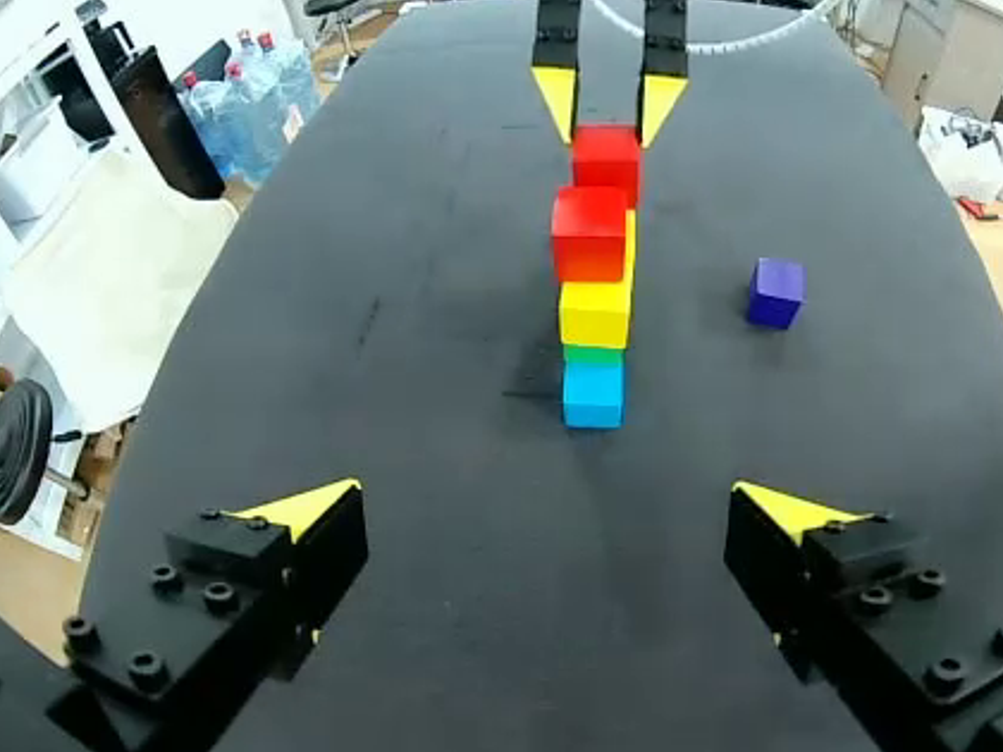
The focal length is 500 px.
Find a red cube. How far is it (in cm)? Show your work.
Location: (586, 213)
Edges: (589, 187), (589, 280)
Apparent span = 280 - 187 = 93 px
Physical span: about 4.0 cm
Depth = focal length * physical span / apparent span = 500 * 4.0 / 93 = 21.5 cm
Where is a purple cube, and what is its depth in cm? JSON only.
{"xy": [777, 290], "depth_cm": 28.1}
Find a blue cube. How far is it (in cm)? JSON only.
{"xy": [593, 385], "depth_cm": 25.4}
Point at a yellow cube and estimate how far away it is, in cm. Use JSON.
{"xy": [593, 309], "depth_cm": 21.3}
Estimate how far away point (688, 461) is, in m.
0.255
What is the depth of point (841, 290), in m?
0.315
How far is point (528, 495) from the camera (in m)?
0.251
